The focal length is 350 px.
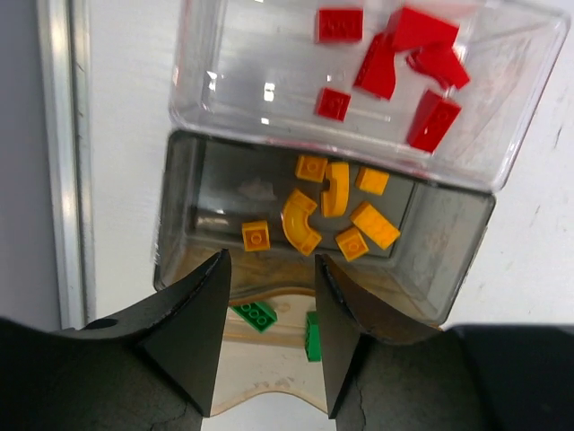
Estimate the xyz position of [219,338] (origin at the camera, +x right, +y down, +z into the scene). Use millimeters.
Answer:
(-25, 45, 132)

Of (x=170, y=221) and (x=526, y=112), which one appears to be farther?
(x=526, y=112)

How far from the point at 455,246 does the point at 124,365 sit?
0.184 m

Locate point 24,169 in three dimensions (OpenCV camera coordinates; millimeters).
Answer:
(-153, -28, 204)

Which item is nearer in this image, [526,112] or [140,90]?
[140,90]

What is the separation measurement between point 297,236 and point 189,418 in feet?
0.473

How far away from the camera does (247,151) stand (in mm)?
216

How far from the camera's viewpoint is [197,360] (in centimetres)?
10.2

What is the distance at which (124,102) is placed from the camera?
0.659ft

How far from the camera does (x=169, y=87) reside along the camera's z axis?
201 mm

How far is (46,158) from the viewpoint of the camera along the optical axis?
215 mm

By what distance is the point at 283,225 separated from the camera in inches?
8.90

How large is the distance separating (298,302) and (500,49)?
0.689ft

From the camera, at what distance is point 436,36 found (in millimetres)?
175

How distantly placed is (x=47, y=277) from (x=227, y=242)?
0.124 metres

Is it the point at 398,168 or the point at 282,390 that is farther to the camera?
the point at 282,390

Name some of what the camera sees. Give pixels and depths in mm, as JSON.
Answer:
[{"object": "metal rail", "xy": [65, 162], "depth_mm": 216}]

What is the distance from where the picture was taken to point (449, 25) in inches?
6.86
